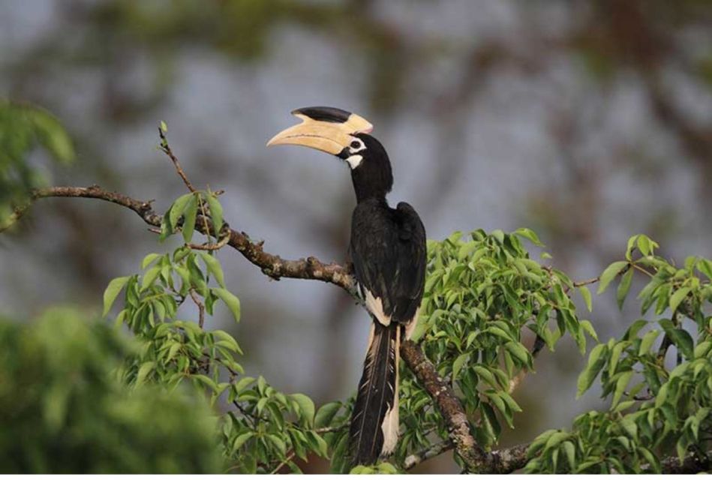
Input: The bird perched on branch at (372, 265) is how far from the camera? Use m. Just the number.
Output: 3.11
